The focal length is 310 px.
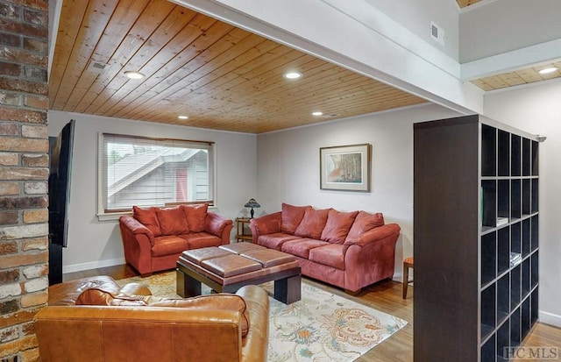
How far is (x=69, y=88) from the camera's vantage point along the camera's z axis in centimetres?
318

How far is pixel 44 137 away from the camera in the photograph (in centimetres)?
128

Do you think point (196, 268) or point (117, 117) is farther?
point (117, 117)

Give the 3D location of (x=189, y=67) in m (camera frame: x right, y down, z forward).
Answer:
(-0.75, -0.93, 2.55)

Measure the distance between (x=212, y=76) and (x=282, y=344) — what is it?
95.0 inches

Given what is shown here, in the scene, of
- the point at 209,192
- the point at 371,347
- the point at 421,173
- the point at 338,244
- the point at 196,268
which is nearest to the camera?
the point at 421,173

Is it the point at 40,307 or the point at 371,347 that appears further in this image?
the point at 371,347

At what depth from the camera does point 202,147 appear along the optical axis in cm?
591

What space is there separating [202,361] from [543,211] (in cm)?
358

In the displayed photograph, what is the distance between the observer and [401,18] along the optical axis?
2.29m

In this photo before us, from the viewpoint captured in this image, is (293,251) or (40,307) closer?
(40,307)

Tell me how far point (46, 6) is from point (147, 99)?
2.45 m

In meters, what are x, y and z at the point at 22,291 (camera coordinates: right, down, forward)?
(-1.02, 0.44, 1.22)

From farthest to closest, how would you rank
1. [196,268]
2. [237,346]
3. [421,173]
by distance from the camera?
[196,268]
[421,173]
[237,346]

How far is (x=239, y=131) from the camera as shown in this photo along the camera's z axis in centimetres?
624

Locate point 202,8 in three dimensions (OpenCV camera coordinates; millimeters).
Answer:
(-326, -725, 1301)

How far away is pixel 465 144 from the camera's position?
186cm

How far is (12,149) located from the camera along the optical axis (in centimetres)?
121

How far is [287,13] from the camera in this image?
1514 mm

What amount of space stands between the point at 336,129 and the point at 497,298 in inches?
130

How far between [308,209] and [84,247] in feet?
11.5

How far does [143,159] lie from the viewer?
207 inches

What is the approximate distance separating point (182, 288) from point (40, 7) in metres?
3.02
